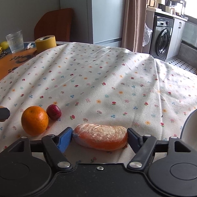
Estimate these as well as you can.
**Question:** Tell me the actual length of the wrapped orange wedge at (101, 136). Roughly is fine.
**Answer:** I'd say 59mm.

**Question:** How far is the wrapped orange wedge at (101, 136) from me, looking through this camera? Roughly is fine.
**Answer:** Around 122mm.

